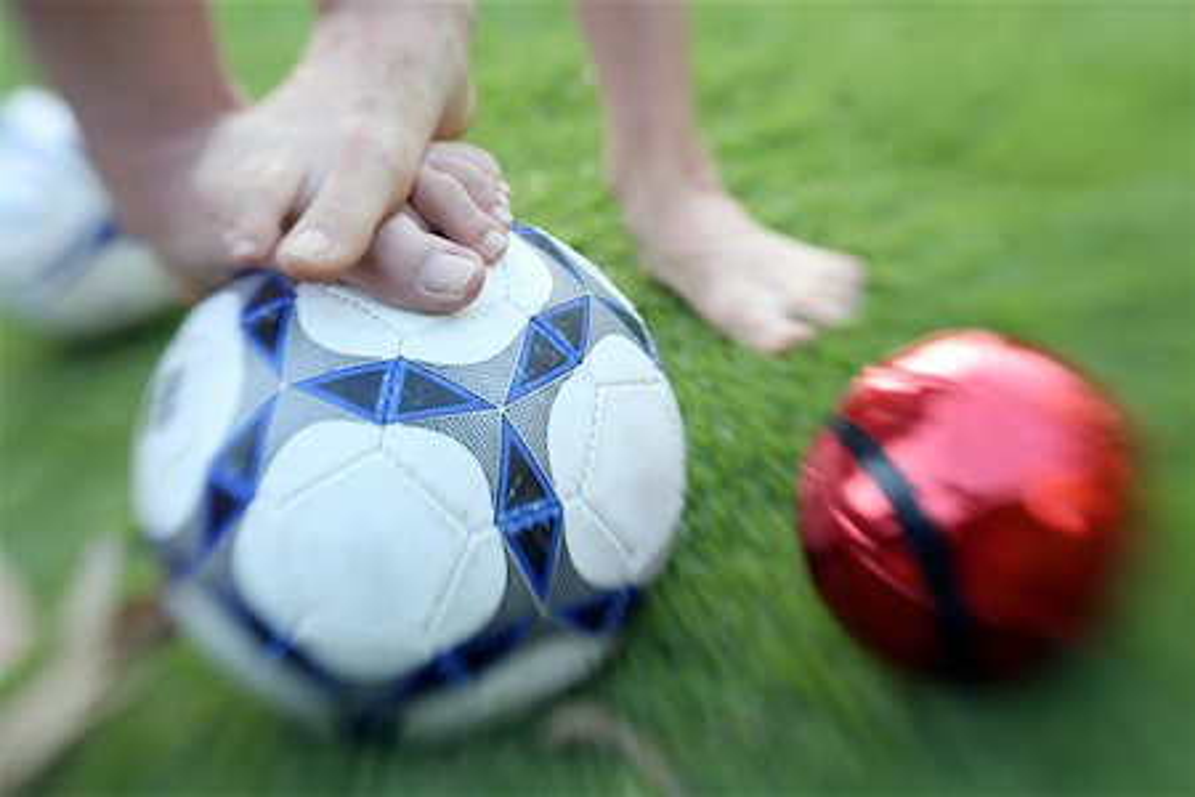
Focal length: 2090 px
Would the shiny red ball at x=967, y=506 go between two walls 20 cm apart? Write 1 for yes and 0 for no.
1
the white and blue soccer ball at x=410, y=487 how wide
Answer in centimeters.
21.8 cm.
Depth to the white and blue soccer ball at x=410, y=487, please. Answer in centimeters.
83.6 cm.
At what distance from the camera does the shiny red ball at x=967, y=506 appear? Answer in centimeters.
88.3 cm.
